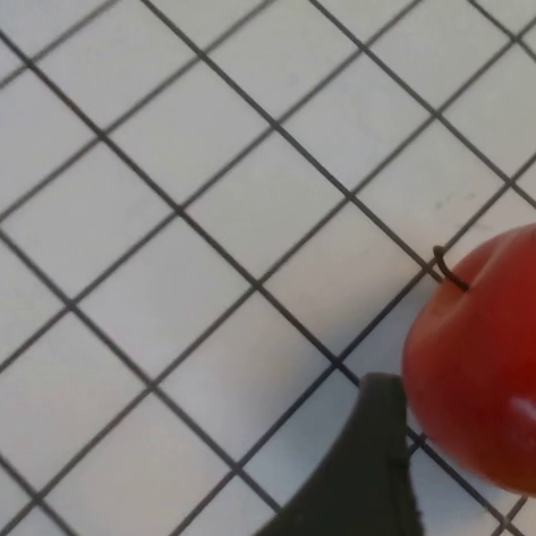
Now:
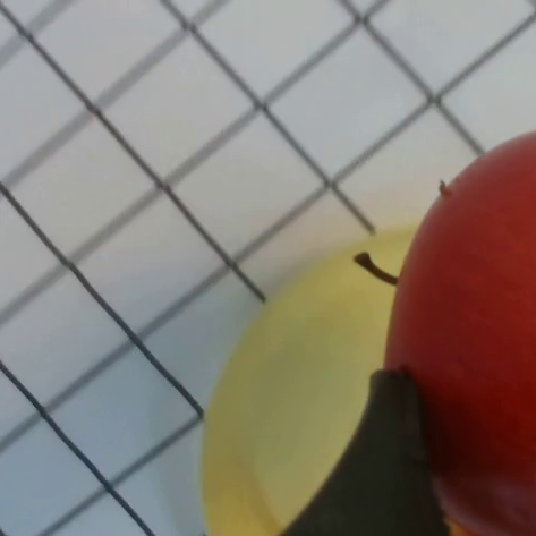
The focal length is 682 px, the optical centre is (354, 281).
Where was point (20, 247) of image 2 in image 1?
out of view
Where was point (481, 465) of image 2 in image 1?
moved
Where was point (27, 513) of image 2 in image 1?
out of view
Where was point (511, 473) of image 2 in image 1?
moved
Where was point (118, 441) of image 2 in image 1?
out of view
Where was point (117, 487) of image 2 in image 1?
out of view
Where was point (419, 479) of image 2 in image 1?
on the gripper
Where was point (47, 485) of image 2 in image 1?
out of view
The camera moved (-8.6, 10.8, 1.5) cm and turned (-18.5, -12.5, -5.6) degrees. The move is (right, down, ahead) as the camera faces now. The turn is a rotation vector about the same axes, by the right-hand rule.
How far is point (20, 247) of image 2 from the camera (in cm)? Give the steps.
Same point in image 1: out of view, so can't triangulate
Depth ≈ 25.9 cm
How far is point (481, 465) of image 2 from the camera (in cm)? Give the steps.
Same point in image 1: it moved, so can't triangulate
Depth ≈ 9.4 cm
